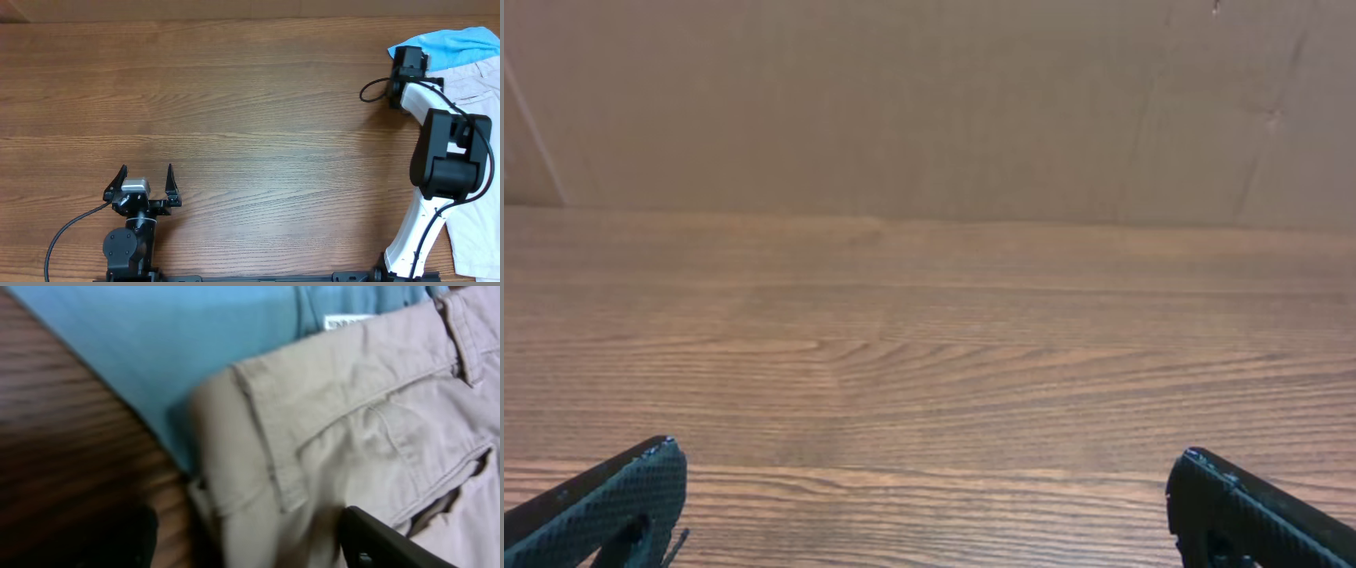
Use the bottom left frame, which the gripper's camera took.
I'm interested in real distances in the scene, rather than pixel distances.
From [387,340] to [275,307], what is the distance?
58 millimetres

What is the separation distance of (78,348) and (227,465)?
6.5cm

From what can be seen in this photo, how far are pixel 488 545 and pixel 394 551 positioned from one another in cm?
14.3

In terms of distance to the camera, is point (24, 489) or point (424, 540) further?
point (424, 540)

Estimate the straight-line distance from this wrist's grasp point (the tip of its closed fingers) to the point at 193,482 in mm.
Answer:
27

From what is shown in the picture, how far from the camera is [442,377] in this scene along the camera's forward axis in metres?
0.13

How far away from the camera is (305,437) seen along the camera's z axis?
0.09 m

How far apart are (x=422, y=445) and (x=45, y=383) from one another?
0.519ft

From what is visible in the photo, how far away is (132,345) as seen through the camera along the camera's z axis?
95mm

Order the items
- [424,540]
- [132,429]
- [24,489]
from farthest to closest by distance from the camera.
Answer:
[424,540], [132,429], [24,489]

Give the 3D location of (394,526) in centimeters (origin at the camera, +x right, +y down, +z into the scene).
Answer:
(6.4, 4.4, 11.0)

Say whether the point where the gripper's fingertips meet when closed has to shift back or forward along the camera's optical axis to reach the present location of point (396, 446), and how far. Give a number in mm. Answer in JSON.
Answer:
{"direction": "forward", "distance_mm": 21}

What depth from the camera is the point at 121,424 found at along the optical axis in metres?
0.09

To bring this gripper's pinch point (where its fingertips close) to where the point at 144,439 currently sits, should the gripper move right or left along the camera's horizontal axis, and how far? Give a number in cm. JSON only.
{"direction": "left", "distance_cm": 4.0}

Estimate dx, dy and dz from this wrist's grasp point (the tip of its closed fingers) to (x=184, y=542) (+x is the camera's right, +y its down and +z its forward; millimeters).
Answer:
(-26, 13, 9)

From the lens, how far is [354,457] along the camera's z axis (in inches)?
4.06

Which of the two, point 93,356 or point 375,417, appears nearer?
point 93,356

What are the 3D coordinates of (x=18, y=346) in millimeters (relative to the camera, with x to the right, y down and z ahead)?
(-70, -24, 77)

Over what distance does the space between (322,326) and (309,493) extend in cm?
9.8

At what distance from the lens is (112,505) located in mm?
89

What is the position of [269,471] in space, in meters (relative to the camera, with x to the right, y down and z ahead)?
(0.007, 0.014, 0.081)

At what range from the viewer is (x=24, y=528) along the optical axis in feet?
0.24

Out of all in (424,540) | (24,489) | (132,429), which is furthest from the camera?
(424,540)

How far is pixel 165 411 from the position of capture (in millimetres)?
101

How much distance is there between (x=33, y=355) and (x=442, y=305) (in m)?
0.18

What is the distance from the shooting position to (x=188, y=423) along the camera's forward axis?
0.348 feet

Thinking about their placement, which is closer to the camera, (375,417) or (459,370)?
(375,417)
